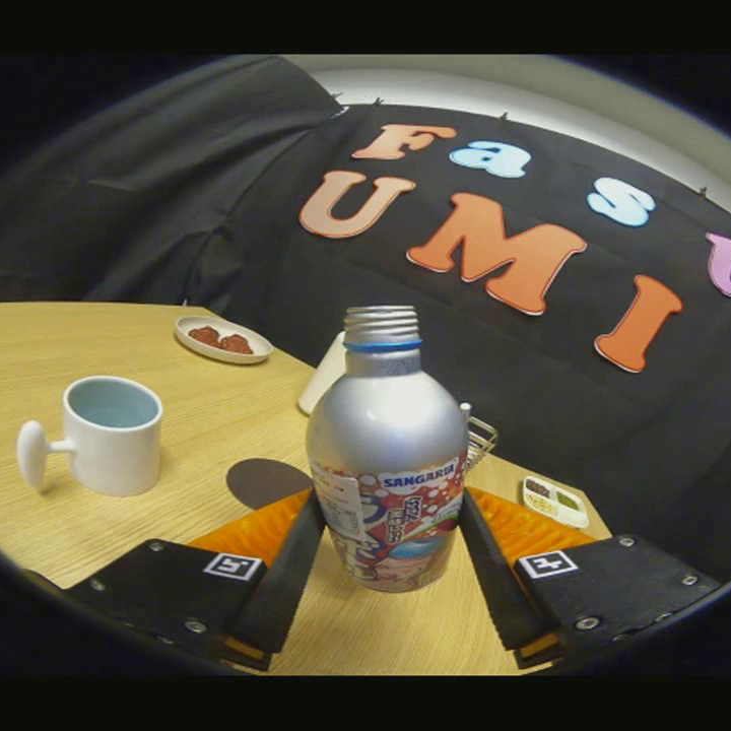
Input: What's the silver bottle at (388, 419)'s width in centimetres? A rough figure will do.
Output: 6
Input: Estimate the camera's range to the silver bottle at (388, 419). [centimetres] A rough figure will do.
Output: 11
